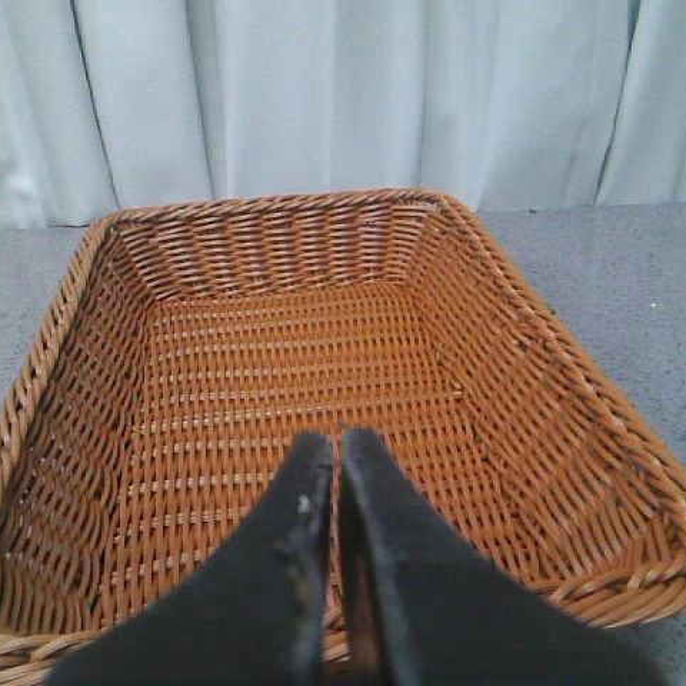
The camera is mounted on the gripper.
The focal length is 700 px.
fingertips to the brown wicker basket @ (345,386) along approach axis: 24.6 centimetres
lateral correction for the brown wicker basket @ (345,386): right
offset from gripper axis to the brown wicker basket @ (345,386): right by 1.1 centimetres and down by 9.8 centimetres
